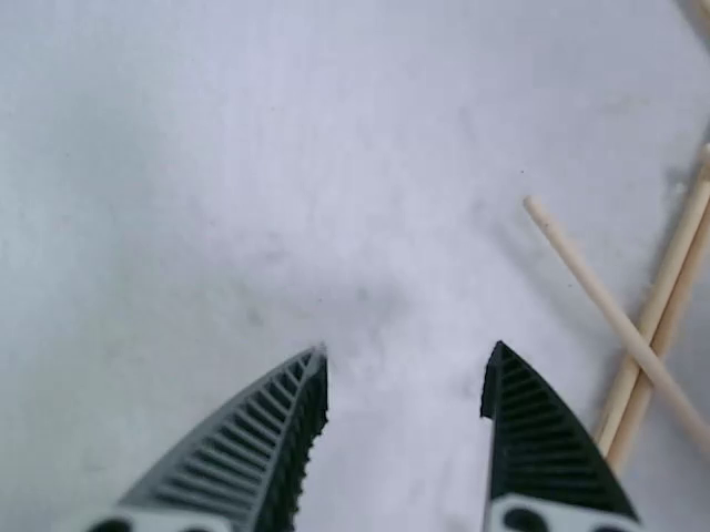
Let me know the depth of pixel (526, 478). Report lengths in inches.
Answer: 3.4
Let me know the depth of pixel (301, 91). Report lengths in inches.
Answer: 6.4
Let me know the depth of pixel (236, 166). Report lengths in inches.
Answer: 6.5
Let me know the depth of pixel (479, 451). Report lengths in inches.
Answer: 6.0
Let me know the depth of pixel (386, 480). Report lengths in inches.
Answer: 6.1
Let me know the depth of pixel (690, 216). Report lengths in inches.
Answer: 6.0
